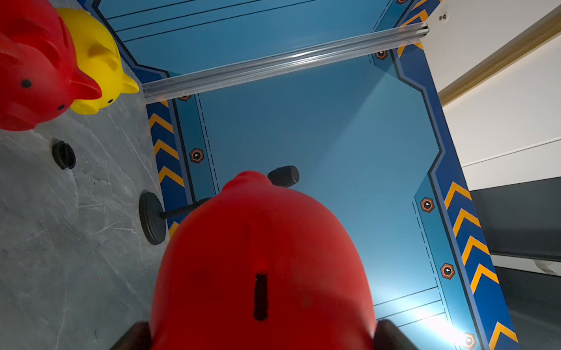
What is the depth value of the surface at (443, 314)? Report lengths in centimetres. about 81.4 centimetres
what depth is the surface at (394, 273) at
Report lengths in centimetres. about 81.8 centimetres
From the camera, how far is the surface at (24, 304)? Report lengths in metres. about 0.233 metres
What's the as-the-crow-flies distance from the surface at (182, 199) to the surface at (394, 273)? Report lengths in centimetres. about 68.4 centimetres
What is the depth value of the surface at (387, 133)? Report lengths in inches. about 35.4 inches
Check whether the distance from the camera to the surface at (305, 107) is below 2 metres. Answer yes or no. yes
